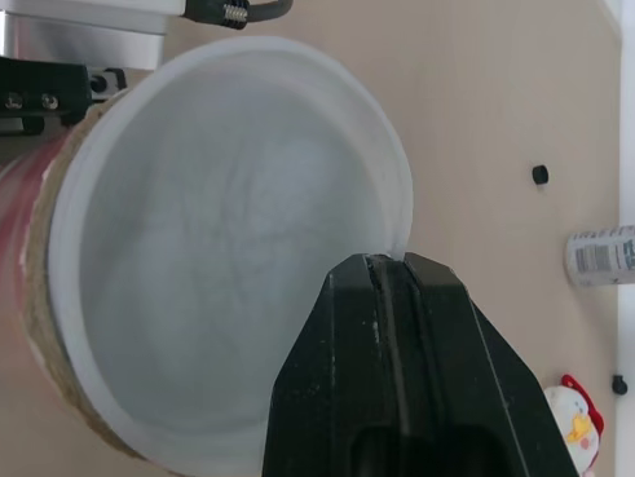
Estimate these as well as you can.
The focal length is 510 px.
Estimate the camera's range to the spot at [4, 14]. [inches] 4.3 inches
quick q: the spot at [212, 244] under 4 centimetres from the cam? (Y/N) N
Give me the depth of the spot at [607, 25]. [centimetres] 67.6 centimetres
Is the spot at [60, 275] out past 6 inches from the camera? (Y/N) N
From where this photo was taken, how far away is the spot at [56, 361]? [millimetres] 70 millimetres
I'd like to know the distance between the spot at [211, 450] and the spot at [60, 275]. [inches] 1.7 inches
